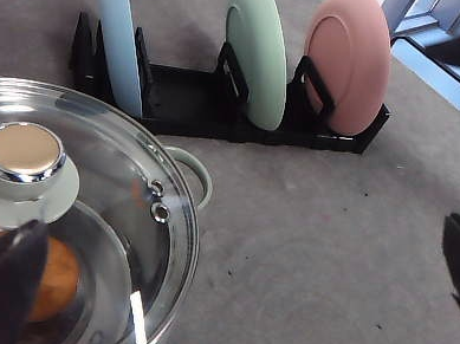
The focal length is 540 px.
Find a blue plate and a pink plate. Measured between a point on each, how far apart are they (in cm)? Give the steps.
Blue plate: at (120, 20), depth ≈ 50.3 cm
Pink plate: at (350, 56), depth ≈ 66.6 cm
Offset in the image plane ≈ 24.7 cm
Depth offset = 66.6 - 50.3 = 16.3 cm
Distance = sqrt(offset in the image plane^2 + depth offset^2) = sqrt(24.7^2 + 16.3^2) = 29.6 cm
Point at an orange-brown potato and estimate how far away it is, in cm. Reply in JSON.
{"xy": [53, 278], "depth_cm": 36.2}
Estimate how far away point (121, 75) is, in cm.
52.8
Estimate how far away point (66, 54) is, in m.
0.688
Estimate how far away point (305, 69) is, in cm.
76.5
